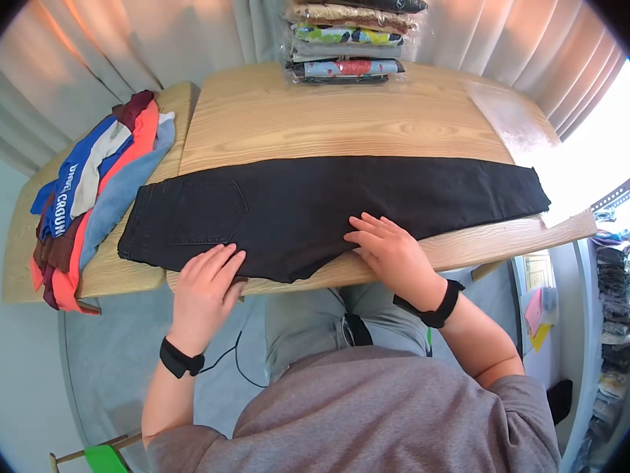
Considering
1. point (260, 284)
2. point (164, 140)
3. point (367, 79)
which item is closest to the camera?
point (260, 284)

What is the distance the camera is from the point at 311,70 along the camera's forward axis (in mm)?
424

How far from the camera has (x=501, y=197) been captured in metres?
0.37

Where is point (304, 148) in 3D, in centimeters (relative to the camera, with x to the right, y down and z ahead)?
(-1.7, -15.0, 39.5)

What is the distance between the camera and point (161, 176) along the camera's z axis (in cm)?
40.0

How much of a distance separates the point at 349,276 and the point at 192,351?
236mm

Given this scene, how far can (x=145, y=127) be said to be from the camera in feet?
1.42

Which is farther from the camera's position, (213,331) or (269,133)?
(269,133)

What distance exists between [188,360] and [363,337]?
284 millimetres

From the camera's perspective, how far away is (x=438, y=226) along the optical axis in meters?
0.35

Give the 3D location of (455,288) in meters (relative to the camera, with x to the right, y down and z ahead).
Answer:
(0.181, 0.066, 0.270)

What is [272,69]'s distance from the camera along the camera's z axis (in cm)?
51.1

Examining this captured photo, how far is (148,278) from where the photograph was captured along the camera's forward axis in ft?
1.12

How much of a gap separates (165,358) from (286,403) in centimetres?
17.0

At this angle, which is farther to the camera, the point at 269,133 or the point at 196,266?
the point at 269,133

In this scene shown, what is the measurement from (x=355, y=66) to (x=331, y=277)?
0.44 m

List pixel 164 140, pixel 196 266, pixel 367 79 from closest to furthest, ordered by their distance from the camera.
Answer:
pixel 196 266 < pixel 164 140 < pixel 367 79

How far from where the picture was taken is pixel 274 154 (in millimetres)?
392

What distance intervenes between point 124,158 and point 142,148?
0.172 feet

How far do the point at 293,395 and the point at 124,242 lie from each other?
345 millimetres

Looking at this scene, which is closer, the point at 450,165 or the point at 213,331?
the point at 213,331

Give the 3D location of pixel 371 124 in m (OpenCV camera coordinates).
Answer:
(0.110, -0.218, 0.427)

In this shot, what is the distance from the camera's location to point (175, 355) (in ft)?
0.79
